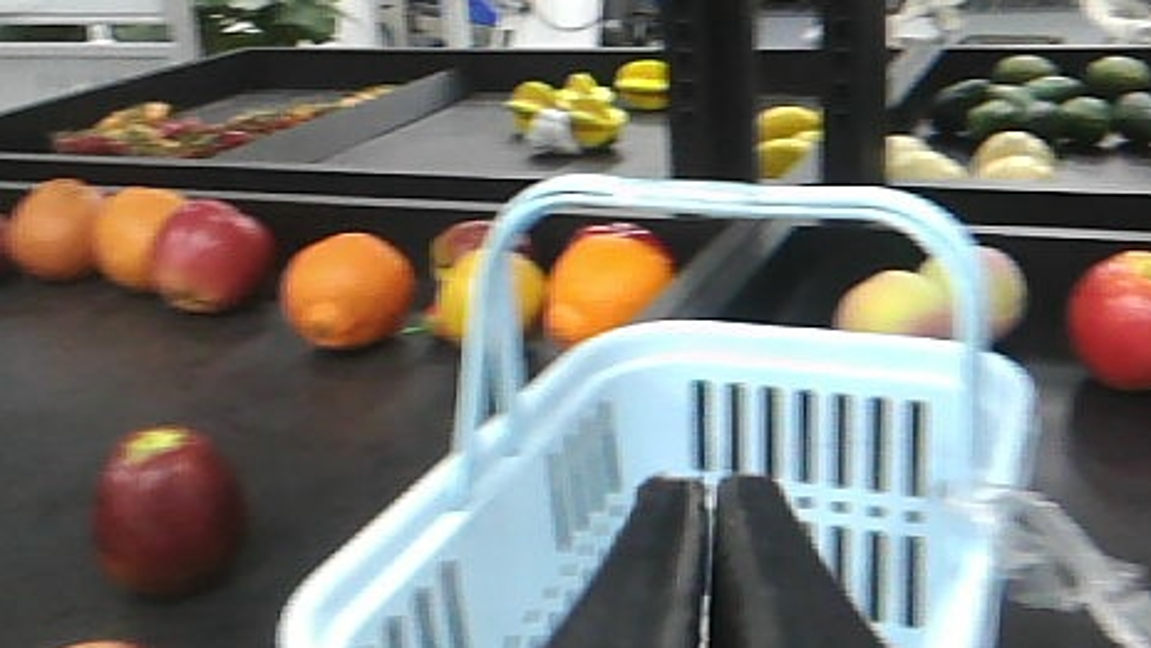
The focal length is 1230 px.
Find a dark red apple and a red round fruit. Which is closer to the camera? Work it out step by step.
Dark red apple: pixel (169, 497), depth ~ 61.6 cm
Red round fruit: pixel (1149, 311), depth ~ 78.0 cm
Depths: 61.6 < 78.0
Closer: dark red apple
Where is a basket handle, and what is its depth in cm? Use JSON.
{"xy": [494, 348], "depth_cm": 47.5}
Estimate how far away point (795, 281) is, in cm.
96.5
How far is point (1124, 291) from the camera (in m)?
0.791
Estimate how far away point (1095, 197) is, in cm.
100.9
